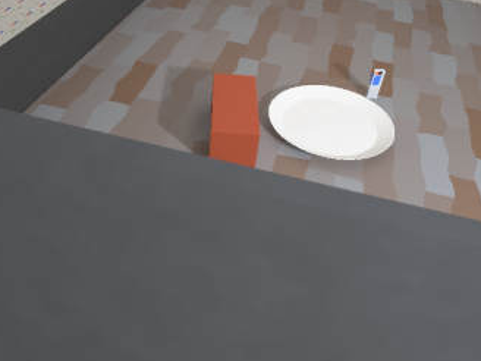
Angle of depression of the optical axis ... 42°
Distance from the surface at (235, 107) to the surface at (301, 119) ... 0.16 metres
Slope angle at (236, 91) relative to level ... 0°
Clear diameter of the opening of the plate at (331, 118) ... 0.22 metres
